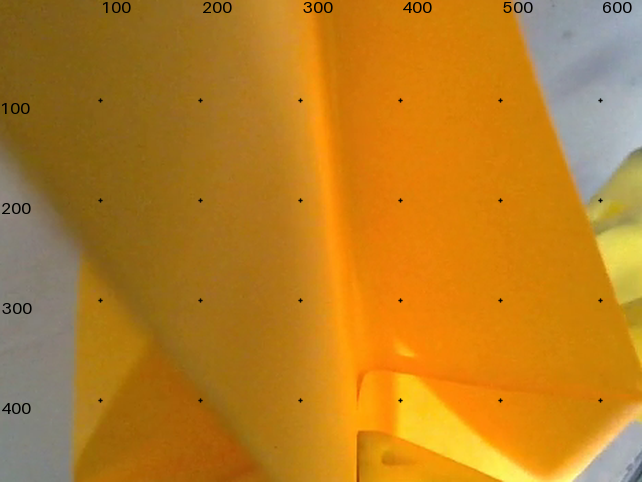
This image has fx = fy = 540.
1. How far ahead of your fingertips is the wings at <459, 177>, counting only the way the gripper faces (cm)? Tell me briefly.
The wings at <459, 177> is 1.8 cm ahead.
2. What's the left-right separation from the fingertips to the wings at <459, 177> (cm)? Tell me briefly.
I'd say 1.7 cm to the right.
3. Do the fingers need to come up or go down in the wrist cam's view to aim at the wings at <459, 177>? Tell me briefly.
Shift up, then it points at the wings at <459, 177>.
